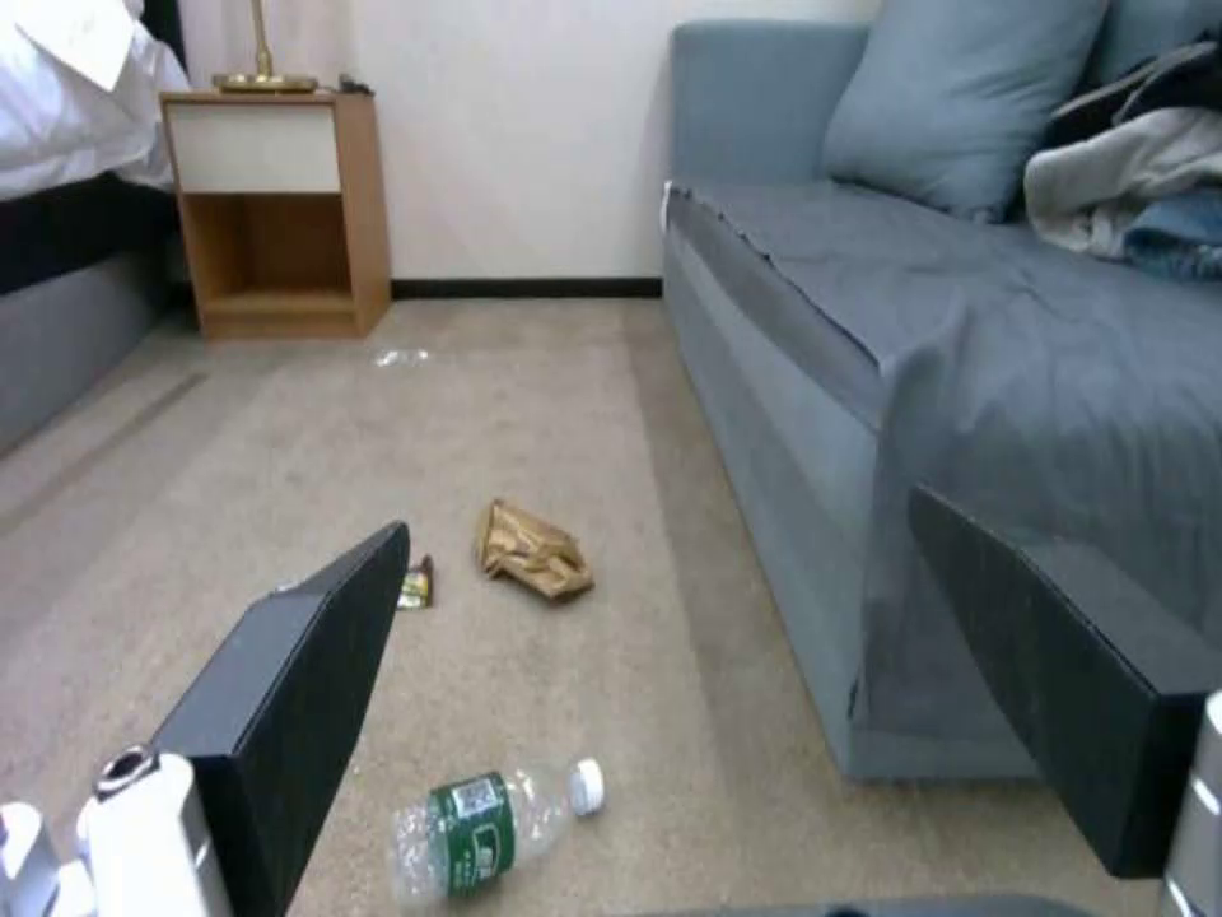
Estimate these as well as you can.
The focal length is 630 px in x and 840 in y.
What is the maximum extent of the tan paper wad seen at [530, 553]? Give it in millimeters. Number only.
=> 161
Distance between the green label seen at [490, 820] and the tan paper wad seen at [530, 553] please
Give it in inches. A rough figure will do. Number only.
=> 13
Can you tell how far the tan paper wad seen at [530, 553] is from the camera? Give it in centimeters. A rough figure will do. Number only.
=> 79
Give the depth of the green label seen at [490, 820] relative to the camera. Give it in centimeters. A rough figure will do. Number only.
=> 47
